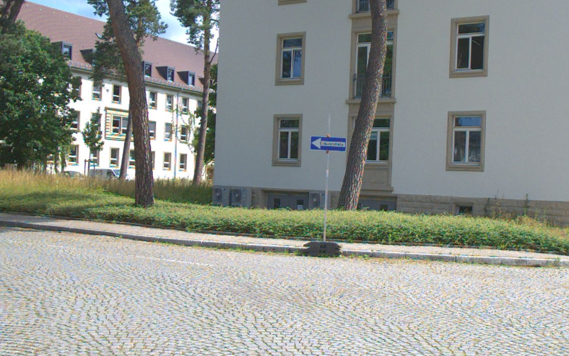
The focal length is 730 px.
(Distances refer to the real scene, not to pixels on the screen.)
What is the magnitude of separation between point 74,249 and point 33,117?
46.6m

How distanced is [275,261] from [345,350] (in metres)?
7.00

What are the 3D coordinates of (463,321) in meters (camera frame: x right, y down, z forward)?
(2.02, 1.53, 8.15)

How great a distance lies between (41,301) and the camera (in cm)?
868

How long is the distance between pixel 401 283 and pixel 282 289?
2006 millimetres

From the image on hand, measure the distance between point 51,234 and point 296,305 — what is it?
33.9 feet

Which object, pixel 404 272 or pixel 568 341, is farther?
pixel 404 272

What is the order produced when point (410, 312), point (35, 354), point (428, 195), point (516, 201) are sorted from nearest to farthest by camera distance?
point (35, 354) < point (410, 312) < point (516, 201) < point (428, 195)

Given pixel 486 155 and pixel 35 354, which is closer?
pixel 35 354

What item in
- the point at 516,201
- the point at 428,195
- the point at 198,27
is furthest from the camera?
the point at 198,27

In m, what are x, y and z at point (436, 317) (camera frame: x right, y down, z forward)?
(1.74, 1.52, 8.31)

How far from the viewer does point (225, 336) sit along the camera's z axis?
719 centimetres

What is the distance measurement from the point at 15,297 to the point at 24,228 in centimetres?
1154

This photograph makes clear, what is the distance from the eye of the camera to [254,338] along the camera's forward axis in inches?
278

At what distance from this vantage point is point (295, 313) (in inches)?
333

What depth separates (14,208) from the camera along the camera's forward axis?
23.0 metres

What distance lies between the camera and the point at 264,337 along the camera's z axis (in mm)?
7111

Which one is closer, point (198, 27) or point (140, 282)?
point (140, 282)

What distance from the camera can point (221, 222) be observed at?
61.6 feet

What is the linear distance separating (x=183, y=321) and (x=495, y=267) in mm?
8452

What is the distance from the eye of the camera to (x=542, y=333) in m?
7.63

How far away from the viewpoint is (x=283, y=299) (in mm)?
9345

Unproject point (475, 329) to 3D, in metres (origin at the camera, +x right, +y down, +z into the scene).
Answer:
(2.02, 1.53, 7.67)
